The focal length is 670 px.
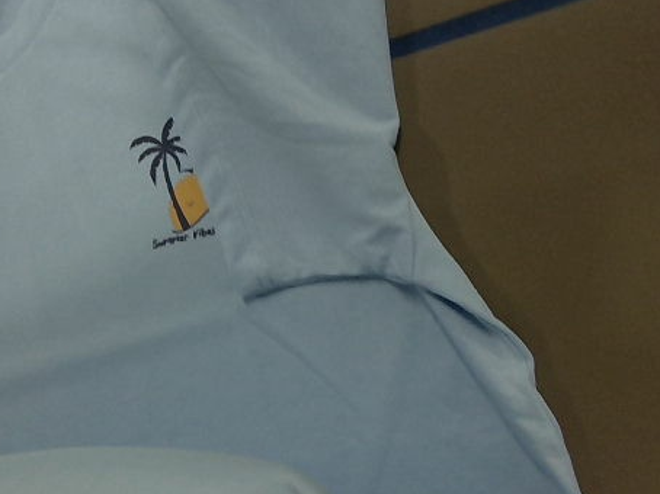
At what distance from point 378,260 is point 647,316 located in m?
0.122

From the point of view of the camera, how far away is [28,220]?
15.47 inches

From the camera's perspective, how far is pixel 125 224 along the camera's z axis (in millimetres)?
374

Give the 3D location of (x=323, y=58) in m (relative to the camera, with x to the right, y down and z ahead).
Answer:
(-0.003, -0.094, 0.330)

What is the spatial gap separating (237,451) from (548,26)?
0.870 feet

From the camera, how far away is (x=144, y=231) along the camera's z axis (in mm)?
371

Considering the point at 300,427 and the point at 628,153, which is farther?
the point at 300,427

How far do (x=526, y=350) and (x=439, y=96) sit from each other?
0.127 m

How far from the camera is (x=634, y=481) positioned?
320 mm

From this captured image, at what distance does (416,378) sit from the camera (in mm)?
341

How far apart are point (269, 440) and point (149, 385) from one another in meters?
0.077

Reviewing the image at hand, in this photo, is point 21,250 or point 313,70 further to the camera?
point 21,250

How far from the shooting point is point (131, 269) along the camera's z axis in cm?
37.7

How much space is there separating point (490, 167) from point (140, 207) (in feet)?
0.620

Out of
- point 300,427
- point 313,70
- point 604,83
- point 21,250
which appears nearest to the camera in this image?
point 604,83

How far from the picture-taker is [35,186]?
15.30 inches

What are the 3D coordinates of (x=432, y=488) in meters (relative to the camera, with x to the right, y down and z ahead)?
(0.050, 0.119, 0.346)

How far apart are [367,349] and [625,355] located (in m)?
0.118

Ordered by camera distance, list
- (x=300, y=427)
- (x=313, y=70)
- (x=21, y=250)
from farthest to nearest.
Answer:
(x=21, y=250)
(x=300, y=427)
(x=313, y=70)

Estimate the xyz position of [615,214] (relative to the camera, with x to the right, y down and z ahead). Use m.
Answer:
(0.127, -0.015, 0.309)

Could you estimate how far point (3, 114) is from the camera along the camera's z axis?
0.391 m

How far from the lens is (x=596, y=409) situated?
321mm

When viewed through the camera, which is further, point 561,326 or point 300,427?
point 300,427
